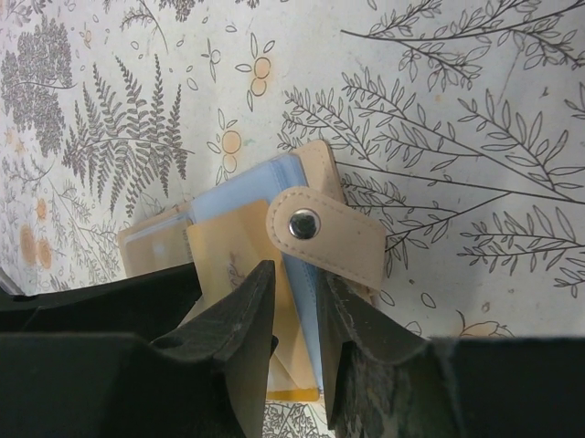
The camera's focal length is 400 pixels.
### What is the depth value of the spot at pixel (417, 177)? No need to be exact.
Roughly 13 centimetres.

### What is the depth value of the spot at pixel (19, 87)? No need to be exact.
Roughly 35 centimetres.

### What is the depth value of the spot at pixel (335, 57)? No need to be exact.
Roughly 15 centimetres.

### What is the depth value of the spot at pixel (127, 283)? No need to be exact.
Roughly 18 centimetres.

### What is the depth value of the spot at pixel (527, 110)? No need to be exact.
Roughly 11 centimetres.

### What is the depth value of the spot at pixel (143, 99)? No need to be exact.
Roughly 23 centimetres.

